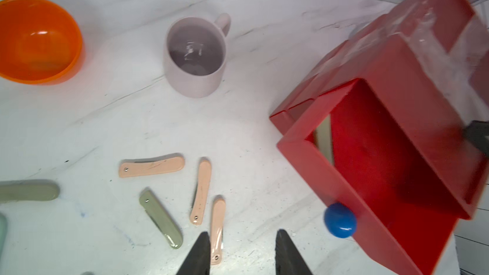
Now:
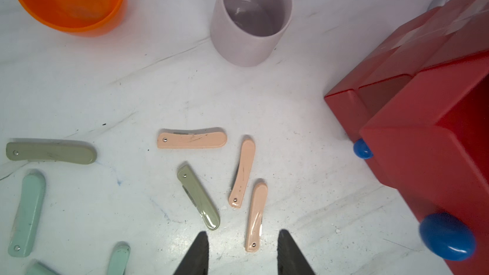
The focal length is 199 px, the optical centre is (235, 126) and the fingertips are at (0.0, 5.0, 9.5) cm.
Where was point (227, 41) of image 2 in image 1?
[178, 79]
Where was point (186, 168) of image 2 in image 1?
[148, 193]
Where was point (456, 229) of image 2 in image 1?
[344, 213]
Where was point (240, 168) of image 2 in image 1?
[198, 188]
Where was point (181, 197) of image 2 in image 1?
[144, 221]
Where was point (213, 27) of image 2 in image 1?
[166, 67]
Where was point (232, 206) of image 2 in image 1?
[194, 223]
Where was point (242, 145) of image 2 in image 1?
[199, 167]
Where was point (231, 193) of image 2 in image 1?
[192, 212]
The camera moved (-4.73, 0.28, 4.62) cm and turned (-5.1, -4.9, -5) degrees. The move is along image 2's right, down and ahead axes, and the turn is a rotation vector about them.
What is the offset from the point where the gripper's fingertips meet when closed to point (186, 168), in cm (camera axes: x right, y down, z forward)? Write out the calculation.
Same point in image 1: (148, 193)
Lens distortion: small
With the camera's turn undone = (148, 193) rotated by (5.1, 4.9, 5) degrees = (165, 165)
Shift in x = 165 - 186 = -21 px
Pixels from centre = 165 - 235 = -70 px
Depth = (focal length × move right - pixels from centre × move ahead) / shift = (199 × (-4.73) - (-70) × 4.62) / (-21) = (-941.27 - (-323.4)) / (-21) = -617.87 / (-21) = 29.4 cm
Right of the camera ≈ -7.3 cm
Down from the camera ≈ 5.8 cm
Offset = (right, down, depth) - fingertips = (-7.3, 5.8, 29.4) - (0.0, 5.0, 9.5) = (-7.3, 0.8, 19.9) cm
Would closing now pinch that exact spot? no
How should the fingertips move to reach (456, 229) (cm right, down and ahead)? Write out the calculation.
Same point in image 1: (344, 213)
Lens distortion: small
With the camera's turn undone = (344, 213) rotated by (5.1, 4.9, 5) degrees = (355, 206)
Shift in x = 355 - 456 = -101 px
Pixels from centre = 355 - 235 = 120 px
Depth = (focal length × move right - pixels from centre × move ahead) / shift = (199 × (-4.73) - 120 × 4.62) / (-101) = (-941.27 - 554.4) / (-101) = -1495.67 / (-101) = 14.8 cm
Right of the camera ≈ 16.6 cm
Down from the camera ≈ 7.3 cm
Offset = (right, down, depth) - fingertips = (16.6, 7.3, 14.8) - (0.0, 5.0, 9.5) = (16.6, 2.3, 5.3) cm
Would closing now pinch that exact spot? no
